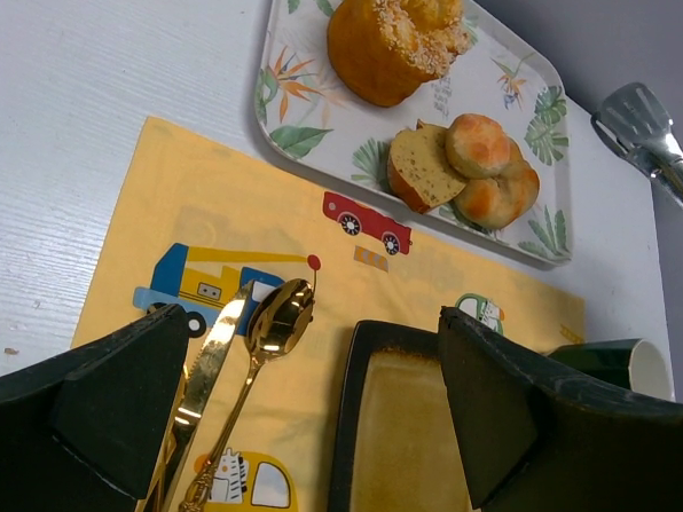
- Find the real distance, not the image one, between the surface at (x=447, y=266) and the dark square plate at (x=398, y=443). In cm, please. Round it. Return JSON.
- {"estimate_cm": 18}
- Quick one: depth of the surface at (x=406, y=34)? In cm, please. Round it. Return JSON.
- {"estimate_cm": 37}
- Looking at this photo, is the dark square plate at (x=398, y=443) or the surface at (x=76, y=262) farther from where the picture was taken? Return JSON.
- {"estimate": "dark square plate at (x=398, y=443)"}
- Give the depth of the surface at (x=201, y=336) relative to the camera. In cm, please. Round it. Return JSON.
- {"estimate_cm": 31}
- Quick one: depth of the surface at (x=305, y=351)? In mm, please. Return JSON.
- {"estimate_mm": 352}
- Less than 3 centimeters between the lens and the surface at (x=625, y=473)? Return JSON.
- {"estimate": false}
